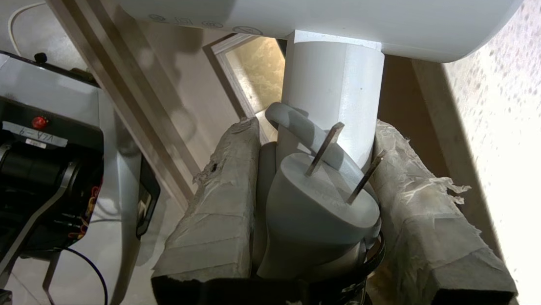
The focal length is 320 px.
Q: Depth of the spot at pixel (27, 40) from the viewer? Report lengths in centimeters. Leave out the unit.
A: 88.3
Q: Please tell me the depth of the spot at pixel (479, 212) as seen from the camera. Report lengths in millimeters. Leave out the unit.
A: 298
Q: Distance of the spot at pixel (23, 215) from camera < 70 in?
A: yes
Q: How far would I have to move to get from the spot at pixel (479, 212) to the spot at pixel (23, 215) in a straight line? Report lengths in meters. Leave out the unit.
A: 0.909
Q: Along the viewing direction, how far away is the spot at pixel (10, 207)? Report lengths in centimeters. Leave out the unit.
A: 76.4
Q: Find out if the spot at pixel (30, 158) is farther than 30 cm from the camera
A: yes
